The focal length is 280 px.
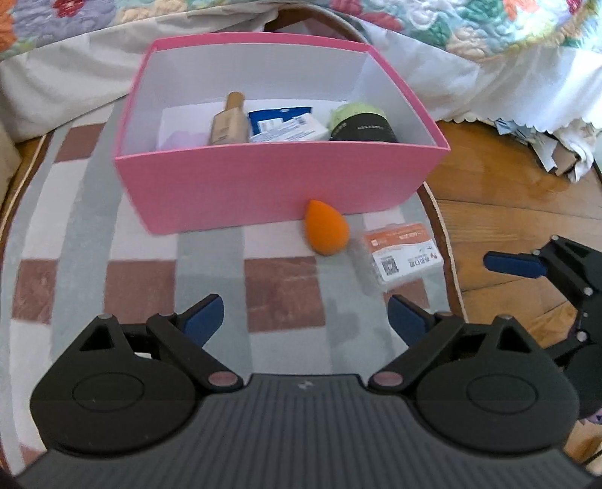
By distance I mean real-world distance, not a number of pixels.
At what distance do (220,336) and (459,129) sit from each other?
558mm

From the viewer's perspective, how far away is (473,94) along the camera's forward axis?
0.360m

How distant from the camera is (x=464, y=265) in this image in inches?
12.47

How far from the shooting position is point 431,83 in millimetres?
347

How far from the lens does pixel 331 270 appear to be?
0.266 meters

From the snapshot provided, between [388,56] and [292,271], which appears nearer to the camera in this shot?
[292,271]

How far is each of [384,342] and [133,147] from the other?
0.280 m

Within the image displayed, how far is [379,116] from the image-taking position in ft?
0.928

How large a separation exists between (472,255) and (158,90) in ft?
1.487

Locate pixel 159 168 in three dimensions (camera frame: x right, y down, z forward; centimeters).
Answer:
(-9.8, -4.6, 16.9)

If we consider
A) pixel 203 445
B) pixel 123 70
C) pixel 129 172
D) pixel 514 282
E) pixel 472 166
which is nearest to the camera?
pixel 203 445

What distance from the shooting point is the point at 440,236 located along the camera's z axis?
0.323 m

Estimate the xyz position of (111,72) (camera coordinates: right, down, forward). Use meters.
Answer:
(-0.269, -0.230, 0.277)

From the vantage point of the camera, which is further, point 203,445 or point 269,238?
point 269,238

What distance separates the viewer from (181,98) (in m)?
0.318

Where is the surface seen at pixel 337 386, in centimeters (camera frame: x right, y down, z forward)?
(0.8, 3.6, 5.9)

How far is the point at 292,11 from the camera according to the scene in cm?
31.9

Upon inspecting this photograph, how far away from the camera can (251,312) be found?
22.9 cm

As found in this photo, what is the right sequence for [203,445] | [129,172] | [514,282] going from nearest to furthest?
[203,445] < [129,172] < [514,282]

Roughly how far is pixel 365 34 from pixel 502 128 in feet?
1.353

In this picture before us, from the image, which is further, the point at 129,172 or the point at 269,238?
the point at 269,238

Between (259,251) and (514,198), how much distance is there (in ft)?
1.606

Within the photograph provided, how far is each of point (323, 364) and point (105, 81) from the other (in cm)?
44.6
